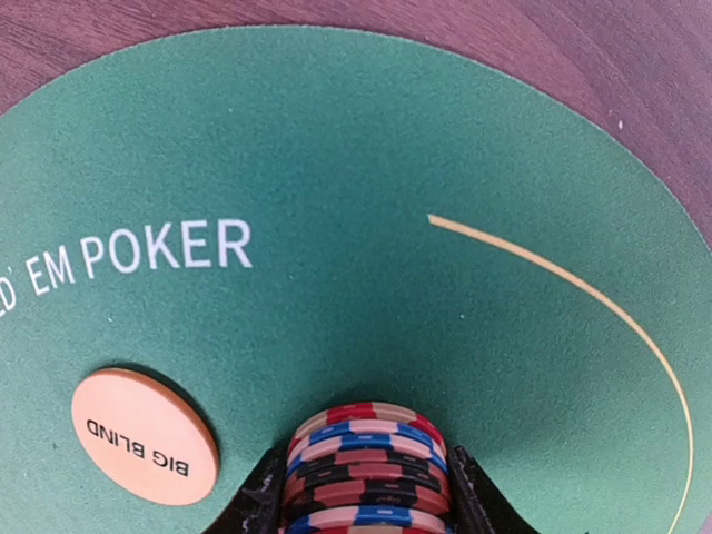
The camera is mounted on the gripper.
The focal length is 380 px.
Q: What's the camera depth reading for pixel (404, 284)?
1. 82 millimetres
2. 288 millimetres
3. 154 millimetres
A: 1.
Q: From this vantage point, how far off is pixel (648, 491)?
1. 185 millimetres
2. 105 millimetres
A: 2.
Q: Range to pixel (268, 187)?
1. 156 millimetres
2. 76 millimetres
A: 2.
